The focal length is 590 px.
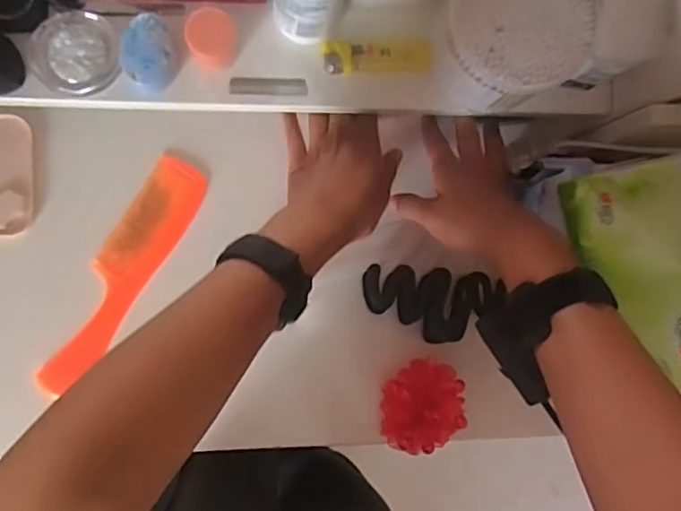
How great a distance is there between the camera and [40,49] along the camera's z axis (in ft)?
1.365

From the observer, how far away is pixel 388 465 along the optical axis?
1229 millimetres

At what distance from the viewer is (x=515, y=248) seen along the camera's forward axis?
0.365 metres

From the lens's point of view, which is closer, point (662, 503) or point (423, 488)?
point (662, 503)

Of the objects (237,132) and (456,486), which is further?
(456,486)

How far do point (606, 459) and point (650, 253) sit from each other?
15.4cm

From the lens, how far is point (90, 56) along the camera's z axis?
0.423 metres

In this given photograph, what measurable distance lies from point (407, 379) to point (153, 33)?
0.327 m

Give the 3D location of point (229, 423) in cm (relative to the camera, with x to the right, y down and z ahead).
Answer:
(-8.6, 13.1, 45.7)

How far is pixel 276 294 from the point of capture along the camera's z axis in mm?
364

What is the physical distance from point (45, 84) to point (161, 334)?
0.230 m

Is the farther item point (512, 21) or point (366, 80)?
point (366, 80)

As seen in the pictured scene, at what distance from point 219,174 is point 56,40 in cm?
15.7

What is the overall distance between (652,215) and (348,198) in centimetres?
20.4

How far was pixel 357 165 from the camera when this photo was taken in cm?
44.9

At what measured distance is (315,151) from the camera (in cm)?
46.7

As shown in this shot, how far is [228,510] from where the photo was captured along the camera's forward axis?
0.503 m

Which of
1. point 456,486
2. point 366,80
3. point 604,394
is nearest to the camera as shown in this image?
point 604,394

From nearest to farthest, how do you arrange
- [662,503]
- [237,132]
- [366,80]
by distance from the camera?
1. [662,503]
2. [366,80]
3. [237,132]

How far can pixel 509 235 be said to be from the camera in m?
0.369

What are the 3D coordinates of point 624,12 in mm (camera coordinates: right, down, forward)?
(194, -165, 401)

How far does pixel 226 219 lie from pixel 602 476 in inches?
13.66

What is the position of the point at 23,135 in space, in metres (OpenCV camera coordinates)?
(-0.260, -0.098, 0.482)
